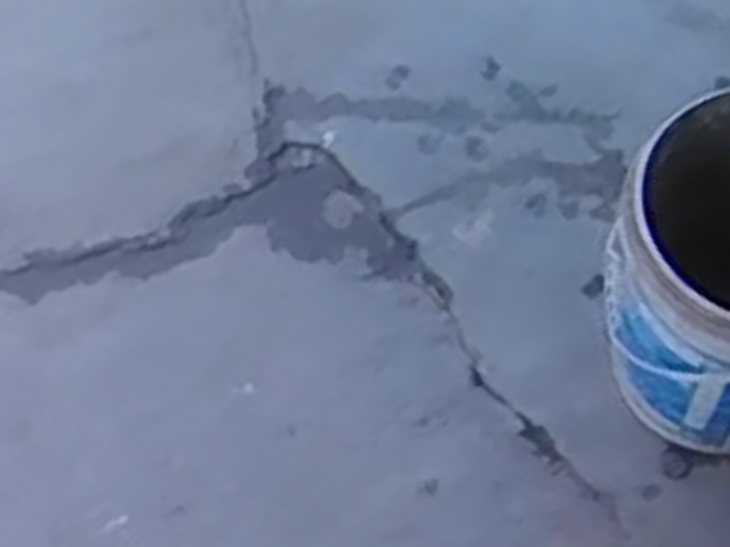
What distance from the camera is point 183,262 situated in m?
1.79

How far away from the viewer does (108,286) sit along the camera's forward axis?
1.77 m

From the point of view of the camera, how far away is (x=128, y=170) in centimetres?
184.9

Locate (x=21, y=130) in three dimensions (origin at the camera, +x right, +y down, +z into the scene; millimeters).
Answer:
(-450, -187, 1862)

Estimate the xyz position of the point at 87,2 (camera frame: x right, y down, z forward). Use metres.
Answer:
(-0.380, -0.371, 1.956)

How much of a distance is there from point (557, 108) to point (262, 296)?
18.31 inches

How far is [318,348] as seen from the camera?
68.57 inches

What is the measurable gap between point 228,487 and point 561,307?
1.532ft

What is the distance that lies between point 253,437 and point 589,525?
41.0 centimetres

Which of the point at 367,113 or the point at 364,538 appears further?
the point at 367,113

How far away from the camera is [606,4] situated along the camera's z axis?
1916 mm

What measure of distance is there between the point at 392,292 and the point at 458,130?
0.24 meters

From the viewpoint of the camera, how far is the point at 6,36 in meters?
1.92

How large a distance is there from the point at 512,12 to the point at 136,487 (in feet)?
2.68

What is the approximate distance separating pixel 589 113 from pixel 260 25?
0.46 metres

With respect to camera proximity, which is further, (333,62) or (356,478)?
(333,62)

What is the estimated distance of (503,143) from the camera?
1.84 m

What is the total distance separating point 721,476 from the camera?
1.62 meters

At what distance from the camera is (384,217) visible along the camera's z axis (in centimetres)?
182.0

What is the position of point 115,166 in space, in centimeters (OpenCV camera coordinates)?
(-32.5, -14.0, 185.0)
